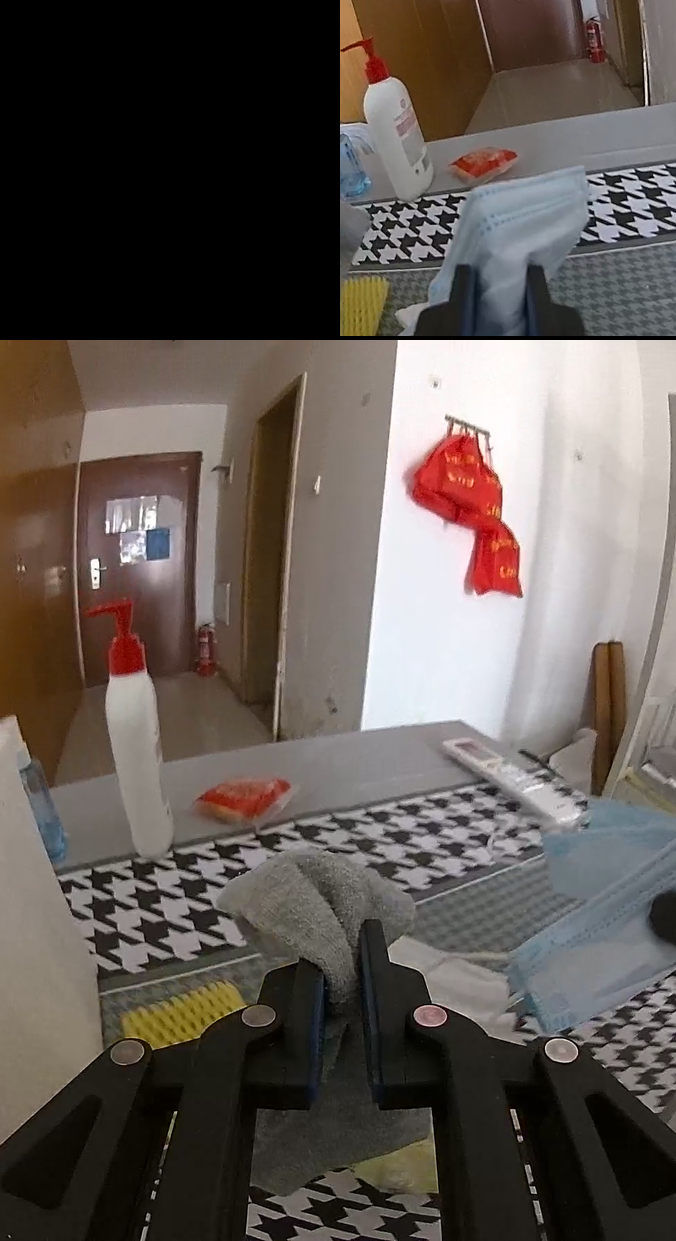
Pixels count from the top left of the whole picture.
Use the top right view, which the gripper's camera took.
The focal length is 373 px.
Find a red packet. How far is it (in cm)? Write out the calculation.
Location: (482, 161)
Endpoints: (455, 177), (514, 151)
Span in the image = sqrt((514 - 455)**2 + (177 - 151)**2) = 64 px
Actual span ~ 7.9 cm
Distance from the camera = focal length * actual span / span in the image = 373 * 7.9 / 64 = 46.0 cm
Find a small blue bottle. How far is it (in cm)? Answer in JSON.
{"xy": [342, 161], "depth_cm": 46.9}
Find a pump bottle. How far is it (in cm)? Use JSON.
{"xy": [394, 137], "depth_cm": 40.7}
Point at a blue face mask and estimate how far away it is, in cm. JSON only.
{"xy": [522, 228], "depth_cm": 11.2}
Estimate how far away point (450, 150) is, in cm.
54.6
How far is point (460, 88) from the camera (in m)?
2.641
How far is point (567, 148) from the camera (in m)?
0.469
